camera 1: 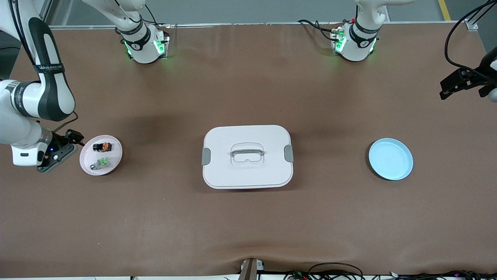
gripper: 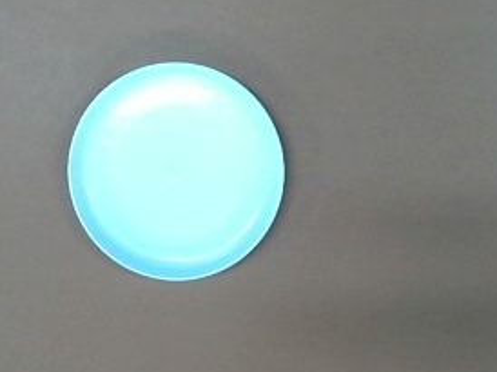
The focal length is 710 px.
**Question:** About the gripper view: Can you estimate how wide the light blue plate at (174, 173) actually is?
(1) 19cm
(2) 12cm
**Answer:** (1) 19cm

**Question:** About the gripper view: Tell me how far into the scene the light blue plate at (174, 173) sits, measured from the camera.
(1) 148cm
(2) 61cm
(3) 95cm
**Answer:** (2) 61cm

